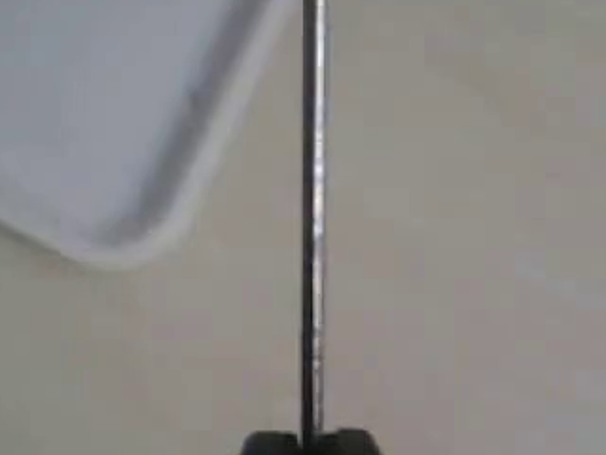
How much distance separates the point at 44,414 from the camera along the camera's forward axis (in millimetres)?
327

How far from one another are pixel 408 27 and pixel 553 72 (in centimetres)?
5.9

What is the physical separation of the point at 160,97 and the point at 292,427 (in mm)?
131

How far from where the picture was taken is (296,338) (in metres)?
0.34

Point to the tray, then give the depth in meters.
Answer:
(105,213), 0.341 meters

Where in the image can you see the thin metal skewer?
(313,127)

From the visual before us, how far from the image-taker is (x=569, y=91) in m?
0.36

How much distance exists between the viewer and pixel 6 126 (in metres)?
0.34

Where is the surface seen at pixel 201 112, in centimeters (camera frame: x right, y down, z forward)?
(-3.8, -4.3, 34.8)

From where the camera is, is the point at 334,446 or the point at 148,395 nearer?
the point at 334,446

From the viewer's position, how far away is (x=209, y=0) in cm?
35.8

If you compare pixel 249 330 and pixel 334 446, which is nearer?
pixel 334 446

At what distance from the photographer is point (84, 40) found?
352mm

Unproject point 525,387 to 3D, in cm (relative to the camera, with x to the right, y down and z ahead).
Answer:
(8.0, 5.7, 33.5)

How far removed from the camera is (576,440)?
0.33 meters

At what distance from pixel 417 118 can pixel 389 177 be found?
26mm

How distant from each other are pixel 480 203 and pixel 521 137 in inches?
1.22

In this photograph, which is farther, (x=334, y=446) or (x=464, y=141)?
(x=464, y=141)

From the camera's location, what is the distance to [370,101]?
0.35m
